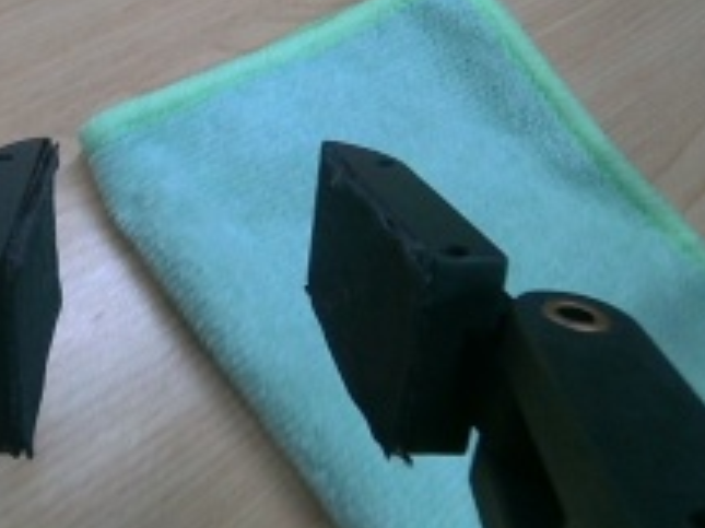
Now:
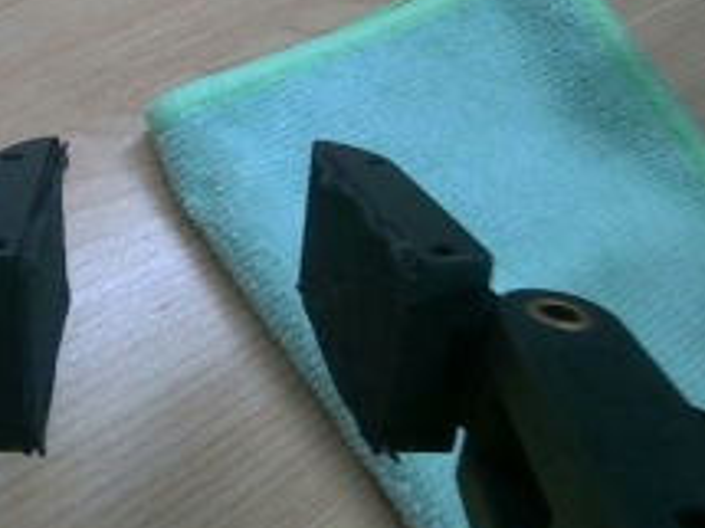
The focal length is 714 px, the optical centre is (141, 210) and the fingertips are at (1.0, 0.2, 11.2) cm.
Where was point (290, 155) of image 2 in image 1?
[215, 169]
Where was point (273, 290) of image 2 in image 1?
[197, 296]
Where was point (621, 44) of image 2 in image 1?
[526, 53]
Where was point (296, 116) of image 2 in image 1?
[220, 132]
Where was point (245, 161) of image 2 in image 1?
[171, 177]
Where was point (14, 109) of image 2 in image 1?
out of view
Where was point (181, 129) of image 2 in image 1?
[110, 148]
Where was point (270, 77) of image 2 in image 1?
[196, 95]
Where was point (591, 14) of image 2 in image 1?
[498, 27]
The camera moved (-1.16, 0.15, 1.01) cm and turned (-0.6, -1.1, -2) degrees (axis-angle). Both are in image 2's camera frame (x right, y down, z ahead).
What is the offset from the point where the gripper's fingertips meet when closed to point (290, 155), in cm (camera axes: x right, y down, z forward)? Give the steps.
Same point in image 1: (215, 169)
Lens distortion: small
Corrected for the turn = (215, 169) rotated by (0.6, 1.1, 2) degrees = (230, 164)
Parallax in x = 230 - 290 = -60 px
Pixels from centre = 230 - 141 = 89 px
Depth = (focal length * move right - pixels from centre * move ahead) / parallax = (714 * (-1.16) - 89 * 1.01) / (-60) = (-828.24 - 89.89) / (-60) = -918.13 / (-60) = 15.3 cm
Right of the camera = (x - centre x) * depth / focal length = (290 - 141) * 15.3 / 714 = 3.2 cm
Down from the camera = (y - centre y) * depth / focal length = (155 - 210) * 15.3 / 714 = -1.2 cm
From the fingertips = (right, down, depth) - fingertips = (3.2, -1.2, 15.3) - (1.0, 0.2, 11.2) = (2.2, -1.4, 4.1) cm
Is that point where the fingertips would close? no
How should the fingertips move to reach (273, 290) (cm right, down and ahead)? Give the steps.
Same point in image 1: (197, 296)
Lens distortion: small
Corrected for the turn = (197, 296) rotated by (0.6, 1.1, 2) degrees = (208, 291)
Parallax in x = 208 - 273 = -65 px
Pixels from centre = 208 - 141 = 67 px
Depth = (focal length * move right - pixels from centre * move ahead) / parallax = (714 * (-1.16) - 67 * 1.01) / (-65) = (-828.24 - 67.67) / (-65) = -895.91 / (-65) = 13.8 cm
Right of the camera = (x - centre x) * depth / focal length = (273 - 141) * 13.8 / 714 = 2.6 cm
Down from the camera = (y - centre y) * depth / focal length = (290 - 210) * 13.8 / 714 = 1.5 cm
From the fingertips = (right, down, depth) - fingertips = (2.6, 1.5, 13.8) - (1.0, 0.2, 11.2) = (1.6, 1.3, 2.6) cm
Is that point where the fingertips would close? no
